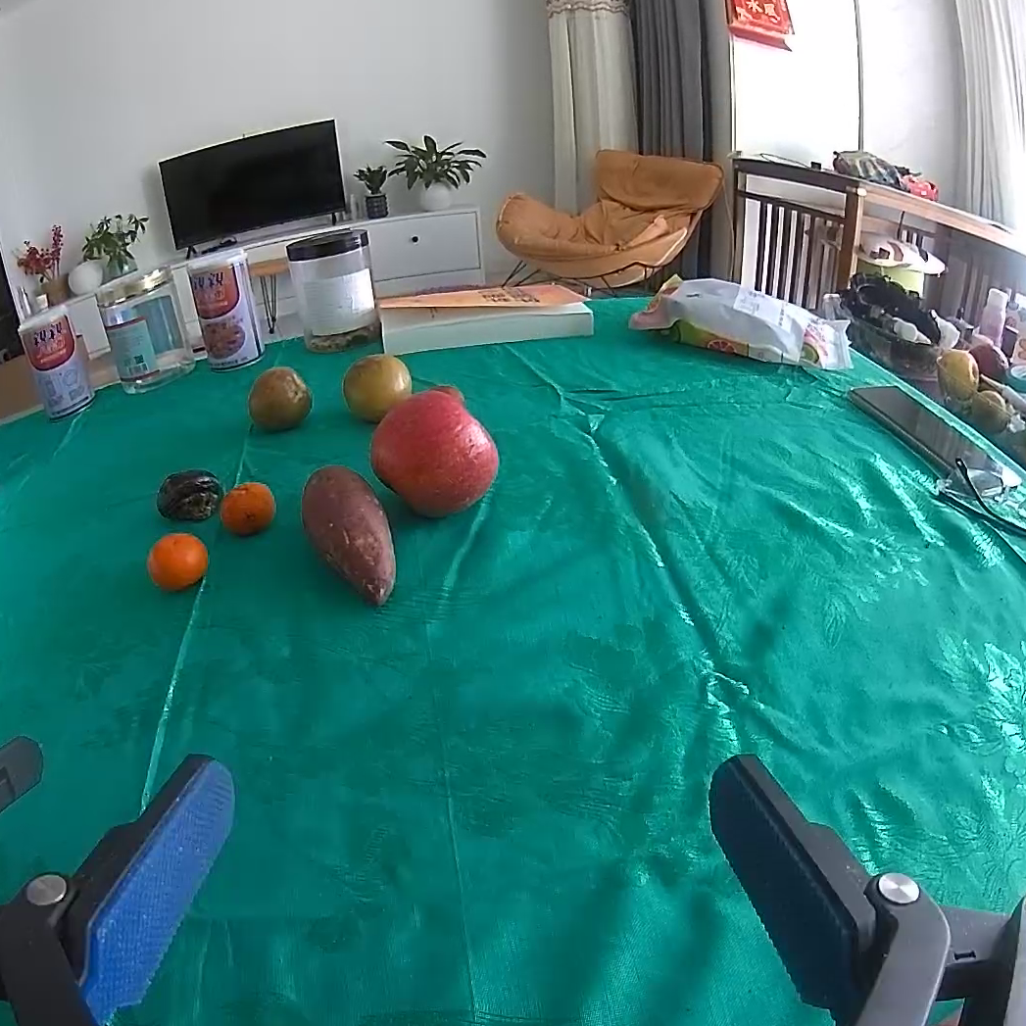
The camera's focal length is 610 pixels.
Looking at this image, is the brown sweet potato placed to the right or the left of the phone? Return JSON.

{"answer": "left"}

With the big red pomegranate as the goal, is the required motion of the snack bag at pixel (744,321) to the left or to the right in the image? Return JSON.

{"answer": "left"}

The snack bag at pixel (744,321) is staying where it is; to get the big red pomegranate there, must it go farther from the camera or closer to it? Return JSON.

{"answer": "farther"}

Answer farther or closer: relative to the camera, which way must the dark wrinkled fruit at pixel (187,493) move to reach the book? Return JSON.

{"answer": "farther"}

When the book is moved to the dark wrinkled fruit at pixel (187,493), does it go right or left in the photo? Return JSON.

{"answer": "left"}

